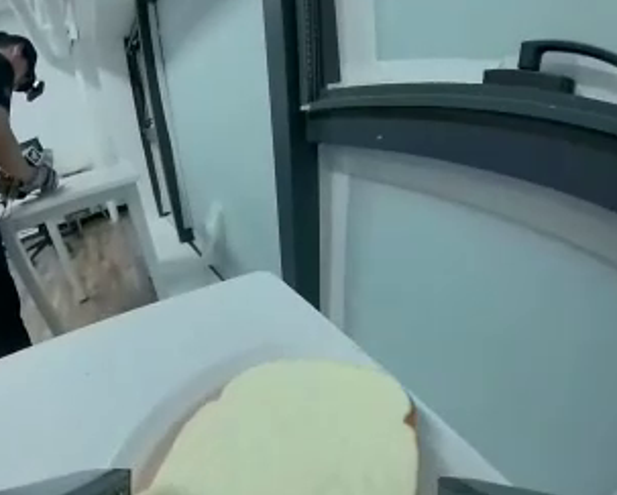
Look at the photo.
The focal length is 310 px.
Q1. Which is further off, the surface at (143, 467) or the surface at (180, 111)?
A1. the surface at (180, 111)

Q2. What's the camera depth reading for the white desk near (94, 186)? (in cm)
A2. 96.8 centimetres

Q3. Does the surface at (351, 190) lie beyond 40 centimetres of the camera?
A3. yes

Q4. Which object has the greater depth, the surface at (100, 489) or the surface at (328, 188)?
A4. the surface at (328, 188)

